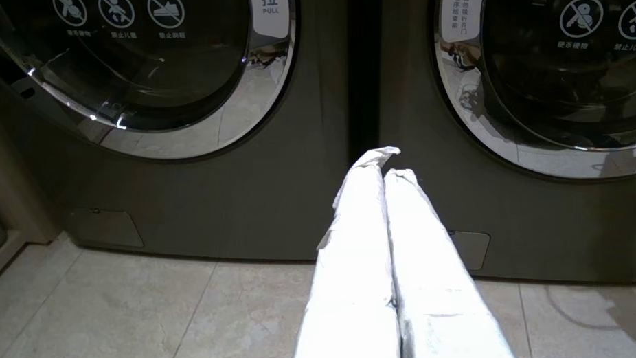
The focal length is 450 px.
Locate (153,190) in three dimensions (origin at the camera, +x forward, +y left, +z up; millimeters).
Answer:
(908, 328, -24)

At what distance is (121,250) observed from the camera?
1.078m

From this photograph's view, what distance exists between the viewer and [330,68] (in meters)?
0.718

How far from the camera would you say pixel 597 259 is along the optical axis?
33.57 inches

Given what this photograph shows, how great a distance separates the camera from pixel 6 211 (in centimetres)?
102.3

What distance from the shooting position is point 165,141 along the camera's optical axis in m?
0.815

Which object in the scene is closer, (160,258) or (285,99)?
(285,99)

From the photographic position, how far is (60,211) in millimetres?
994

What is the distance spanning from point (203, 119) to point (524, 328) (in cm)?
72.1

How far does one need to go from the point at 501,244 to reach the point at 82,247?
0.953 metres

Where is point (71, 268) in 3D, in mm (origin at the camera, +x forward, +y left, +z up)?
(1048, 570, -207)

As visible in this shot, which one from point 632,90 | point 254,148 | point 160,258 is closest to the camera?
point 632,90

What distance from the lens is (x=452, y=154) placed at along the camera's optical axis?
75.8 cm

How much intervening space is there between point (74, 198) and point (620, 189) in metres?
1.053

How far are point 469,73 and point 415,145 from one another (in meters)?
0.152

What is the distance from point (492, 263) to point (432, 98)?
1.306 ft

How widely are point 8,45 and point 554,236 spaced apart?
3.293ft

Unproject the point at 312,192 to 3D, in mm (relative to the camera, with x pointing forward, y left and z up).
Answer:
(868, 12, -26)

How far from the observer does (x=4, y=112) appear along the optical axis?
0.846m

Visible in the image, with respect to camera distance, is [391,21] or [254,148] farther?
[254,148]

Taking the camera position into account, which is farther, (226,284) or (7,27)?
(226,284)

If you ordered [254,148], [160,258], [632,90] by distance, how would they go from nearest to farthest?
[632,90]
[254,148]
[160,258]

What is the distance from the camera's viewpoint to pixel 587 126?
2.269ft
